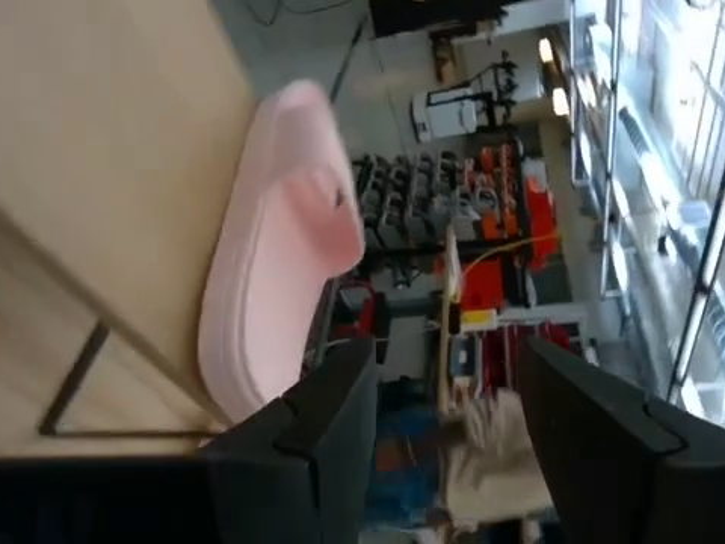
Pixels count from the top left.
Prompt: What is the distance between the camera and pixel (570,35)?
Response: ~5.43 m.

Prompt: Does pixel (405,225) or pixel (574,117) sit farther from the camera?
Response: Pixel (574,117).

Prompt: Check whether pixel (621,32) lies at a greater depth than pixel (523,183).
Response: Yes.

Prompt: In the actual world, pixel (574,117) is how far from pixel (612,177)?
Response: ~0.88 m.

Prompt: From where this photo was taken, how far away is pixel (239,293)?
Response: ~0.26 m.

Prompt: Measure how far pixel (523,183) and pixel (570,35) are from each other.
Response: ~3.48 m.

Prompt: Can you tell how far pixel (612,177) is from the camera?
Response: ~5.10 m.

